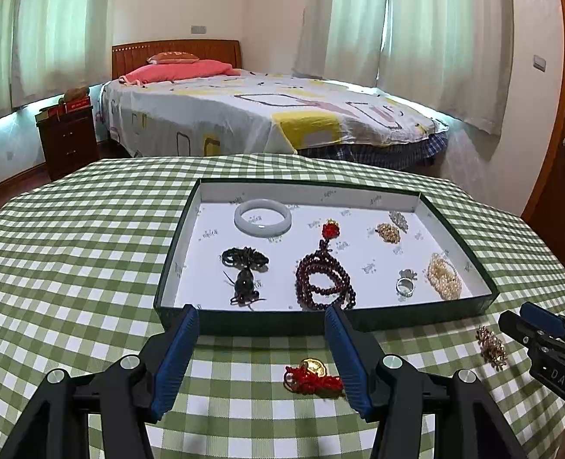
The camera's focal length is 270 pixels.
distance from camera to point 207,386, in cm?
15.5 centimetres
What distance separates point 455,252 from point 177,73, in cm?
206.5 centimetres
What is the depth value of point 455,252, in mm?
289 millimetres
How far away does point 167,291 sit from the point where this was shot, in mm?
194 millimetres
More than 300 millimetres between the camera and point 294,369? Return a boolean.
false
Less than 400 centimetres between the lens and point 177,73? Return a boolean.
true
